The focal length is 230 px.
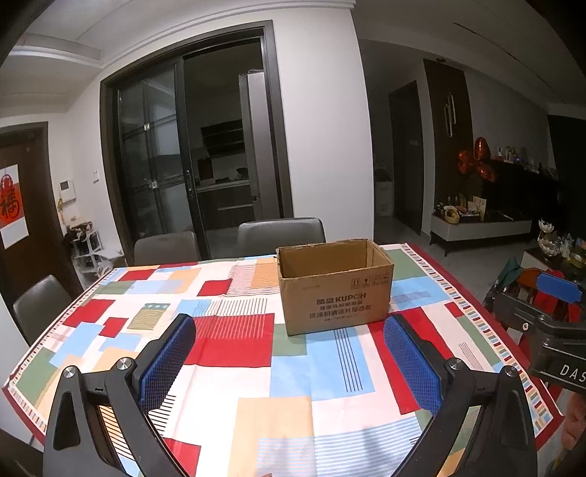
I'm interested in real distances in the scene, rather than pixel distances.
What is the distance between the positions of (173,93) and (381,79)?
122.80 inches

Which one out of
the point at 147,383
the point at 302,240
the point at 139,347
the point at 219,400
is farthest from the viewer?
the point at 302,240

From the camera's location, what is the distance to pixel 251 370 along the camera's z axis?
38.4 centimetres

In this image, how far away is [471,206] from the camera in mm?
2146

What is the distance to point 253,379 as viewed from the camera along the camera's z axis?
364 millimetres

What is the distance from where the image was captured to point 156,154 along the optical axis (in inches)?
60.08

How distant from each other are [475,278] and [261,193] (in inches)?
84.79

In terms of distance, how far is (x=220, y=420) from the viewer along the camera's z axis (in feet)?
0.905

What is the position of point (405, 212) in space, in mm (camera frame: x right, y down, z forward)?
(1727, -412, 3199)

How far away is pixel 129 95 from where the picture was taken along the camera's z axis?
1.305m

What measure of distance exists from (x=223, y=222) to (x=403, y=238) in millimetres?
2751

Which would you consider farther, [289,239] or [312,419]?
[289,239]

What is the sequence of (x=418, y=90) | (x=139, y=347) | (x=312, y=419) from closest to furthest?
(x=312, y=419) < (x=139, y=347) < (x=418, y=90)

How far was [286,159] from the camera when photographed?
148.6cm

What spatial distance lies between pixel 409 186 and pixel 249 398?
11.103 feet

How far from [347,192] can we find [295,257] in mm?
1146

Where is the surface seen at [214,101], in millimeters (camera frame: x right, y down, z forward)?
(-1243, -2233, 3065)

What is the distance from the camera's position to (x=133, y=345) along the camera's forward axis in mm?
435

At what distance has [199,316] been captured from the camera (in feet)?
1.823

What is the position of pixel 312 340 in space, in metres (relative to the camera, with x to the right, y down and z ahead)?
(0.042, 0.217, 0.452)

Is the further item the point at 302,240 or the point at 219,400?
the point at 302,240

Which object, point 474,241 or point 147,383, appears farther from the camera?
point 474,241

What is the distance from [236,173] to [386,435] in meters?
3.940
